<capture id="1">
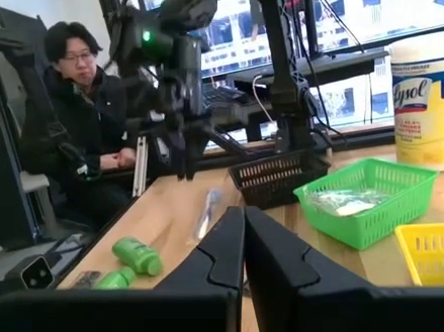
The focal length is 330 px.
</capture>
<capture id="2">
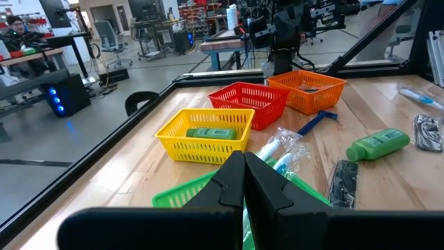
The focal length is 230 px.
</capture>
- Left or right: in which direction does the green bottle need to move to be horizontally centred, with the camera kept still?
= left
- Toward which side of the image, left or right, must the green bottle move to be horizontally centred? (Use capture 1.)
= right
